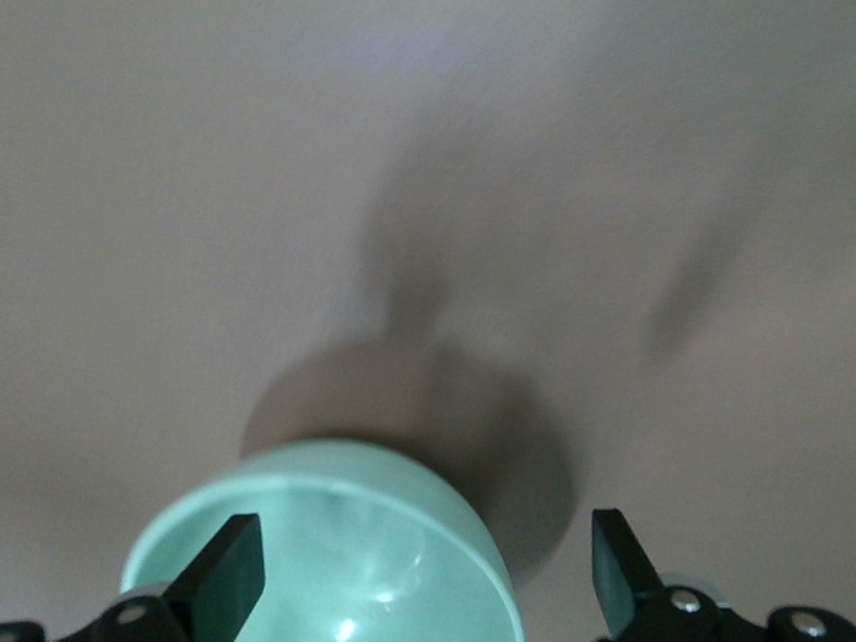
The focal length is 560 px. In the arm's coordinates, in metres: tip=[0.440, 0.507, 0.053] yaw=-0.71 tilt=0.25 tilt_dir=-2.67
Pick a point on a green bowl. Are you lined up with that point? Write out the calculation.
Green bowl: pixel (335, 574)
Going straight down, the gripper lands at: (450, 426)
Gap right in the picture ≈ -0.049 m
Gap up in the picture ≈ -0.069 m
Picture right, in the arm's axes = (cos(yaw), sin(yaw)) = (cos(-0.71), sin(-0.71)) = (0.758, -0.652)
Picture up, in the arm's axes = (-sin(yaw), cos(yaw)) = (0.652, 0.758)
Move = gap right · picture right + gap up · picture up = -0.049 · (0.758, -0.652) + (-0.069) · (0.652, 0.758) = (-0.082, -0.020) m
New position = tip + move = (0.440, 0.507) + (-0.082, -0.020) = (0.358, 0.487) m
Length of the move = √((-0.082)² + (-0.020)²) = 0.084 m
Lined up (within 0.02 m)? 0.084 ≥ 0.02, so no
